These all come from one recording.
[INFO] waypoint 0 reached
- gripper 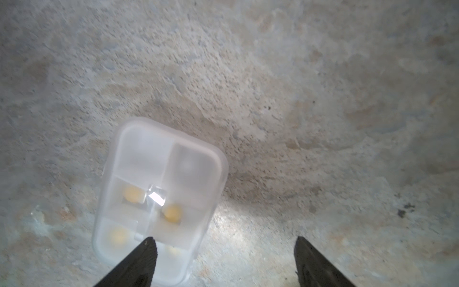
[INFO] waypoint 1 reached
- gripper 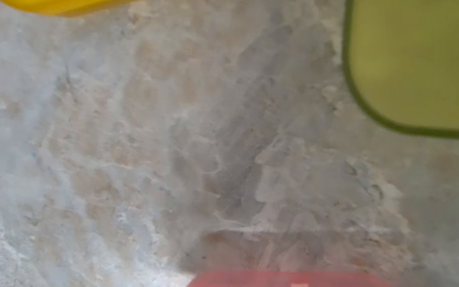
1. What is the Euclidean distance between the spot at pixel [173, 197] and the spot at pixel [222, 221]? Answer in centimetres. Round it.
roughly 2 cm
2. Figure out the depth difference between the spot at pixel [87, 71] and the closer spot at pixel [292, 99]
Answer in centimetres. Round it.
roughly 2 cm
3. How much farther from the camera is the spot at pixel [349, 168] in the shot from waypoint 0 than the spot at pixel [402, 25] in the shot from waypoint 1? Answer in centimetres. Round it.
3 cm
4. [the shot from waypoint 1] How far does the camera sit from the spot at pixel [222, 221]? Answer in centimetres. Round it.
roughly 11 cm
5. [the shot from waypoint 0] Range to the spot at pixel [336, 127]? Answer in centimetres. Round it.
roughly 11 cm
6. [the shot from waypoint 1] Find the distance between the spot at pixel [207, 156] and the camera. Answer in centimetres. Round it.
roughly 11 cm
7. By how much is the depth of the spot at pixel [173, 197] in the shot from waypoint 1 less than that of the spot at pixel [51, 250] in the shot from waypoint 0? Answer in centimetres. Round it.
2 cm
